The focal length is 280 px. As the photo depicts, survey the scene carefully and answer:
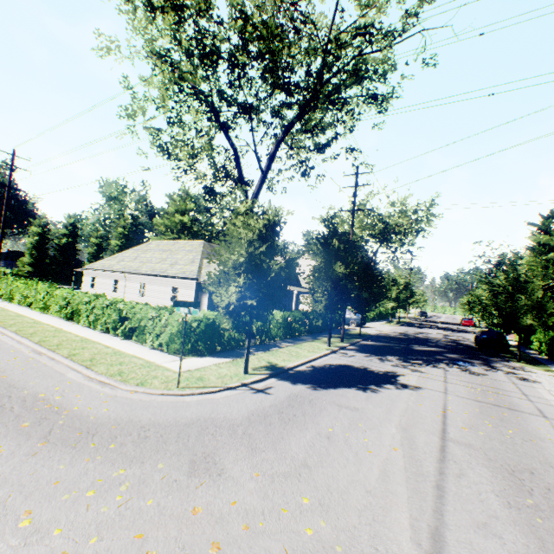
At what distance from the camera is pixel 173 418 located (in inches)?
248

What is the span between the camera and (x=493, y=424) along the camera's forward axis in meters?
7.78

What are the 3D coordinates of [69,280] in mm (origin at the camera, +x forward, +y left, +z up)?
(53875, 40322, -589)

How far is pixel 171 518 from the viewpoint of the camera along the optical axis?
12.0 feet

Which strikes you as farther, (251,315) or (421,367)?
(421,367)

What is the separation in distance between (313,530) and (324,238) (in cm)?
1399

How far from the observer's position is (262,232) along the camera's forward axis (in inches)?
358

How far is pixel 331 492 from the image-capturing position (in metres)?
4.46

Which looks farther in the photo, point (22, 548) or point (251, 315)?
point (251, 315)

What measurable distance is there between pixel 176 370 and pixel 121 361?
2129 millimetres

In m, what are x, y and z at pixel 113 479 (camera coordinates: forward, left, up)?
(4.26, 2.51, -3.11)

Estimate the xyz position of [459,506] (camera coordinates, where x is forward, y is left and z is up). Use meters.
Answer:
(4.41, -2.90, -3.66)

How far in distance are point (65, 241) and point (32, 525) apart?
61.9 metres

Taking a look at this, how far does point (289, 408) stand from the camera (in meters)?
7.52

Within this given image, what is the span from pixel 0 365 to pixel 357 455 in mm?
10575

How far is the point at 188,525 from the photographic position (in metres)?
3.58

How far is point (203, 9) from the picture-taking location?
12.4 m

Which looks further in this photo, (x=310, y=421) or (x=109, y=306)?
(x=109, y=306)

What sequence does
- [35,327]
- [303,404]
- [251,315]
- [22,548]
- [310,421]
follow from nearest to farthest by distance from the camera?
[22,548] → [310,421] → [303,404] → [251,315] → [35,327]

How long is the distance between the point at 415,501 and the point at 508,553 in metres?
1.14

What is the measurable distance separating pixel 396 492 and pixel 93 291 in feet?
123

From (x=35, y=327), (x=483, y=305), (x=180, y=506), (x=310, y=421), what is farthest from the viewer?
(x=483, y=305)

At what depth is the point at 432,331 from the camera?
3319 centimetres
